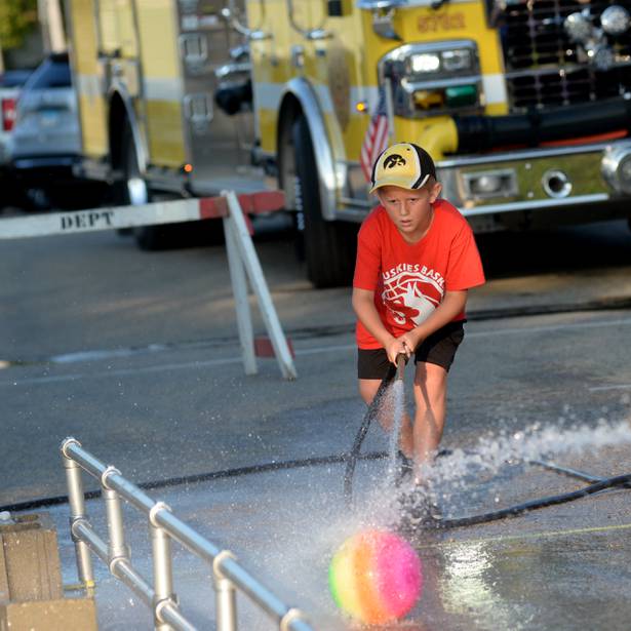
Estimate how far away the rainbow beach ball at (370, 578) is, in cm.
1026.2
